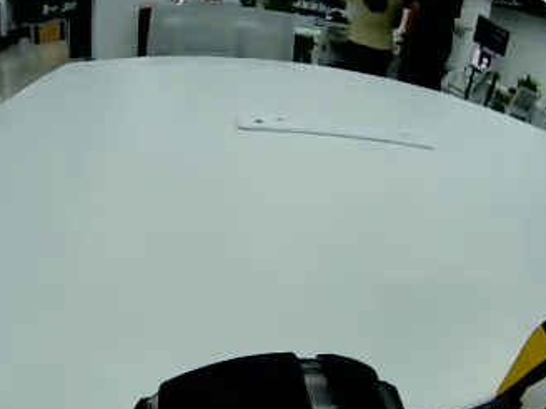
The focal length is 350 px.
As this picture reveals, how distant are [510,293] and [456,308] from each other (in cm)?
7.0

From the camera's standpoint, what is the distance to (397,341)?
0.618 ft

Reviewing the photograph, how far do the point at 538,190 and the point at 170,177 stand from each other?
559mm

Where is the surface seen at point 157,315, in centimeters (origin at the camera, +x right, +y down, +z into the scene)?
(-6.6, 6.1, 18.5)

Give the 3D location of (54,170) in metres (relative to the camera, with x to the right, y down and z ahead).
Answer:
(-0.224, -0.042, 0.313)

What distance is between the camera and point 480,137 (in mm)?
667

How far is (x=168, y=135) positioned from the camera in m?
0.41

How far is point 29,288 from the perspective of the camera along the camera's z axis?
7.27 inches

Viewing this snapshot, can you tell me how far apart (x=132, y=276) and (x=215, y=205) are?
100 millimetres

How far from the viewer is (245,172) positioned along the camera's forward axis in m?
0.34

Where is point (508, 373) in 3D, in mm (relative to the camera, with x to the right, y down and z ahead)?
(139, 94, 156)

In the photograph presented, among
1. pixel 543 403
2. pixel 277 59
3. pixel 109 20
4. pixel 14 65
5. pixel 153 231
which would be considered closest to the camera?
pixel 543 403

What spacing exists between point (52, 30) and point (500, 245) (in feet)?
21.88

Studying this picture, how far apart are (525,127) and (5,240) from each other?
140.0cm

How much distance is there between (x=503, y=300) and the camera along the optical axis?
0.755ft

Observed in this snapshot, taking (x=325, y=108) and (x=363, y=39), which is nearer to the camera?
(x=325, y=108)

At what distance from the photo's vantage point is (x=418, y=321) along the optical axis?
20.4 cm

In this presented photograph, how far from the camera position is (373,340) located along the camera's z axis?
0.19 metres

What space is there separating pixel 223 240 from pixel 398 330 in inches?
5.29

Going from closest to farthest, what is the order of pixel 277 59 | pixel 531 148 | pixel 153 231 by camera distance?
pixel 153 231
pixel 531 148
pixel 277 59

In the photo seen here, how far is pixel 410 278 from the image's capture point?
23.9 centimetres

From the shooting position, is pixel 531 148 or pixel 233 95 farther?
pixel 531 148

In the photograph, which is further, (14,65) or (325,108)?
(14,65)
